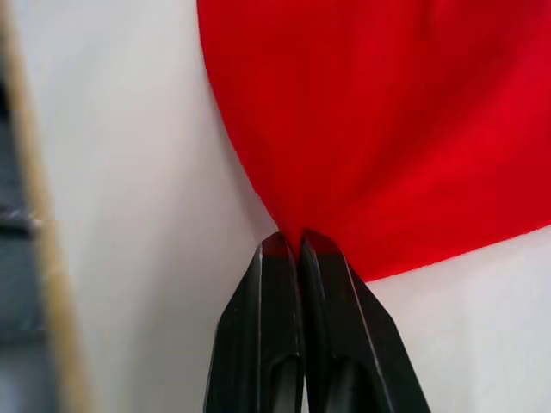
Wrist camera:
The camera depth at the spot at (x=195, y=53) is 15 centimetres.
Of the spot at (x=347, y=265) and the spot at (x=68, y=348), the more remote from the camera is the spot at (x=68, y=348).
The distance of the spot at (x=313, y=292) from the spot at (x=68, y=348) is about 9 centimetres.
From the lens, the spot at (x=313, y=292) is about 7 centimetres away.
The spot at (x=183, y=64) has a depth from the camera of 15 centimetres.
Judging by eye, the spot at (x=31, y=95) is 15 centimetres from the camera.
